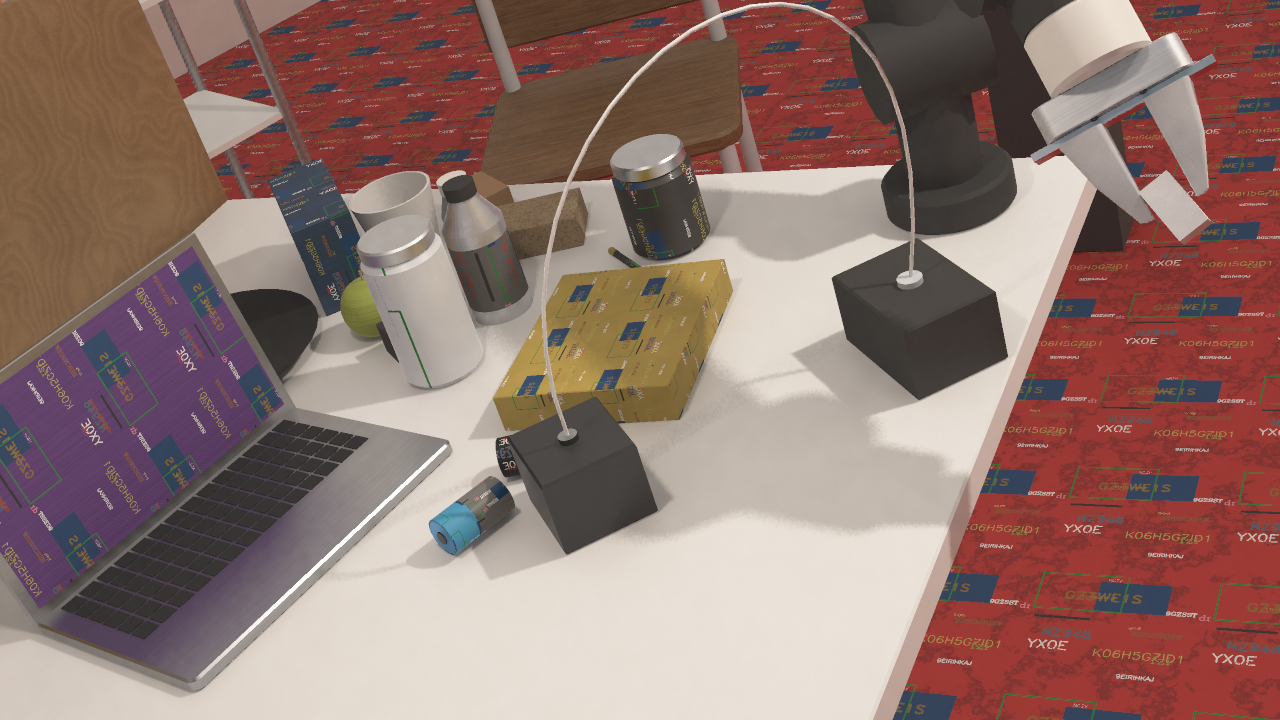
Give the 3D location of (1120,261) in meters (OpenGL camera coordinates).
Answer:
(0.817, 0.168, -2.909)

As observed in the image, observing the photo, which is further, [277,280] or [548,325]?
[277,280]

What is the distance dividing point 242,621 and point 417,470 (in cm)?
19.6

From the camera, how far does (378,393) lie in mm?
1567

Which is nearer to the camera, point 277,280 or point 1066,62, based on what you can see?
point 1066,62

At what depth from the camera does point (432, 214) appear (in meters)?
1.750

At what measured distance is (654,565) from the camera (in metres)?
1.244

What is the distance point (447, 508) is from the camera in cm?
132.1

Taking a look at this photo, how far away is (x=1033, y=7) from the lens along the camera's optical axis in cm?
109.6

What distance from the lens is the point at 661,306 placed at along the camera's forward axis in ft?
4.875

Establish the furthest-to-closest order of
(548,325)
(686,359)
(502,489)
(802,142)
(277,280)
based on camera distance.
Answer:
(802,142), (277,280), (548,325), (686,359), (502,489)

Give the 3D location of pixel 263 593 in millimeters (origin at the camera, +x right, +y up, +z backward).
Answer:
(-292, -181, -1328)

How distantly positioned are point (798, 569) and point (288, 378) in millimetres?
643

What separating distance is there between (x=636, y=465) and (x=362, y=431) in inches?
12.88

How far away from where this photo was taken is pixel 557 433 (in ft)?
4.280

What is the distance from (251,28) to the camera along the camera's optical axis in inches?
97.32

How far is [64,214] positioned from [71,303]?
0.317 feet

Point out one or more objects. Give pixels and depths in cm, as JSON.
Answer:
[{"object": "box", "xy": [619, 343], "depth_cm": 145.2}, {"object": "jar", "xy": [419, 301], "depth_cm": 149.3}]
